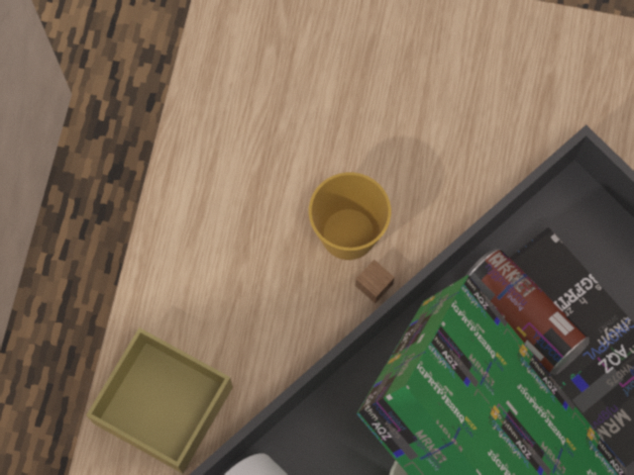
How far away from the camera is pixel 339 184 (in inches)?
58.62

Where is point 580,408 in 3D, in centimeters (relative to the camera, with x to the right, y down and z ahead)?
(26.6, 17.3, 144.6)

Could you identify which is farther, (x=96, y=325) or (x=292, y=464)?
(x=96, y=325)

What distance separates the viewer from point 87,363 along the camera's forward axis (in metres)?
2.12

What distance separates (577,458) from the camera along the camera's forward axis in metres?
1.30

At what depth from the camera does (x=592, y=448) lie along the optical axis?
1334mm

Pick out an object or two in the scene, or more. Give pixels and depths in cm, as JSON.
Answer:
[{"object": "cup", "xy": [350, 214], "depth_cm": 153.9}, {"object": "block", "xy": [374, 281], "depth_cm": 149.1}]

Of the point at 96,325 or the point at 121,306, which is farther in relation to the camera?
the point at 96,325

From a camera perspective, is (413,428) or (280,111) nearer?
(413,428)

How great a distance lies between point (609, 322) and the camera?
147.3 centimetres

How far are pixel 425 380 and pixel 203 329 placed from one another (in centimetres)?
38.0

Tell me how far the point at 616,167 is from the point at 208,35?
1.561ft

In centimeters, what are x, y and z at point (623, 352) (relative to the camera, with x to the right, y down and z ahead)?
(31.3, 11.8, 146.3)

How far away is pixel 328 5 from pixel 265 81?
116 mm

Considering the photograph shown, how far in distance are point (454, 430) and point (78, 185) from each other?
3.761ft

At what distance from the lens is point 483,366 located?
126.6 cm

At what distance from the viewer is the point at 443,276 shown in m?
1.52

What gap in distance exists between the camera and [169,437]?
1.47 metres
